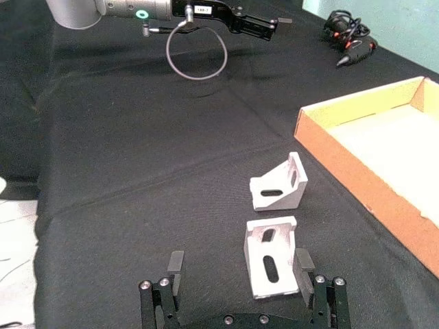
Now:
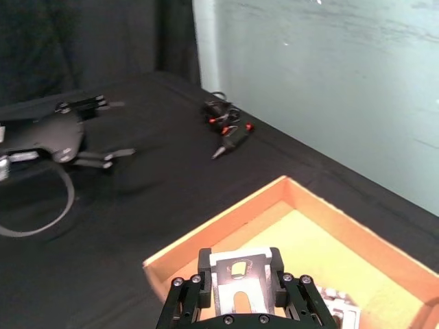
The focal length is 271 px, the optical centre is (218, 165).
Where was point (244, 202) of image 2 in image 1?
[382, 88]
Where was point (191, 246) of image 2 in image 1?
[333, 111]
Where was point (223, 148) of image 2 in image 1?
[348, 58]
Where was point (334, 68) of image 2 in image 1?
out of view
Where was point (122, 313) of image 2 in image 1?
[271, 149]
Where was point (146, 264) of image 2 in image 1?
[302, 110]
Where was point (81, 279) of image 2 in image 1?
[233, 124]
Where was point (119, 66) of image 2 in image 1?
out of view
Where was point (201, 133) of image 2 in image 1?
[320, 47]
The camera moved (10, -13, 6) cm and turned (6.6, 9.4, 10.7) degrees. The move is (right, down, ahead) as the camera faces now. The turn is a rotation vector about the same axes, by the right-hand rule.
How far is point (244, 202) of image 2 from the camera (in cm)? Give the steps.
Same point in image 1: (382, 88)
Lens distortion: small
Without the rotation = (382, 88) rotated by (-6.6, -9.4, -10.7) degrees = (311, 103)
Shift in y = 103 - 202 = -99 px
Pixels from centre = 103 - 165 = -62 px
Depth = (focal length × move down - pixels from centre × move ahead) / shift = (271 × (-13) - (-62) × 6) / (-99) = (-3523 - (-372)) / (-99) = -3151 / (-99) = 31.8 cm
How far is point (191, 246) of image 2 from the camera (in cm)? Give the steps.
Same point in image 1: (333, 111)
Lens distortion: small
Without the rotation = (333, 111) rotated by (-6.6, -9.4, -10.7) degrees = (274, 130)
Shift in y = 130 - 246 = -116 px
Pixels from centre = 130 - 165 = -35 px
Depth = (focal length × move down - pixels from centre × move ahead) / shift = (271 × (-13) - (-35) × 6) / (-116) = (-3523 - (-210)) / (-116) = -3313 / (-116) = 28.6 cm
